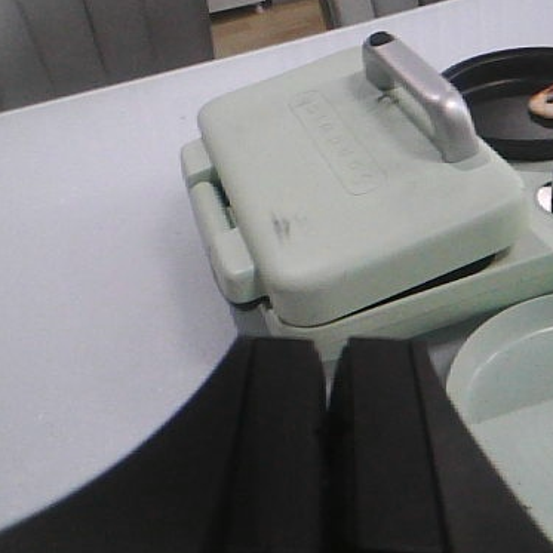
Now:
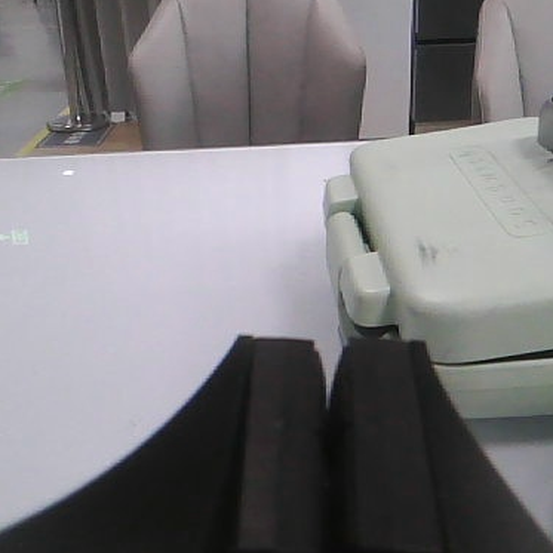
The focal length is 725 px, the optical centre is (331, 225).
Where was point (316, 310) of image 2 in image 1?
[198, 270]
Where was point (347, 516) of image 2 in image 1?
on the gripper
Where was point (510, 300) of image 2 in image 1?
[356, 263]
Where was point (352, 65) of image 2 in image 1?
out of view
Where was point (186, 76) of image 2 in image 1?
[11, 0]
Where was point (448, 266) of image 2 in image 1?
[300, 238]
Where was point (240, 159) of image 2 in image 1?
[92, 106]
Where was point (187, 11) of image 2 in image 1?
out of view
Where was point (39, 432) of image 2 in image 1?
out of view
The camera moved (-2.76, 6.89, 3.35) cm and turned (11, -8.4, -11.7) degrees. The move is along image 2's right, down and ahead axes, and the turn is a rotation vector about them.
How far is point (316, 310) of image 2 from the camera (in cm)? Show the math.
Same point in image 1: (198, 270)
Lens distortion: small
Corrected for the turn = (198, 270) rotated by (-11, 8.4, 11.7) degrees = (282, 393)
Parallax in y = 393 − 310 = 83 px
Pixels from centre = 393 − 225 = 168 px
Depth = (focal length × move down − pixels from centre × move ahead) ÷ parallax = (725 × 6.89 − 168 × 3.35) ÷ 83 = (4995.25 − 562.8) ÷ 83 = 4432.45 ÷ 83 = 53.4 cm
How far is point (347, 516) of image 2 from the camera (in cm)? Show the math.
Same point in image 1: it moves with the camera, so can't triangulate
Estimated depth ≈ 7.5 cm
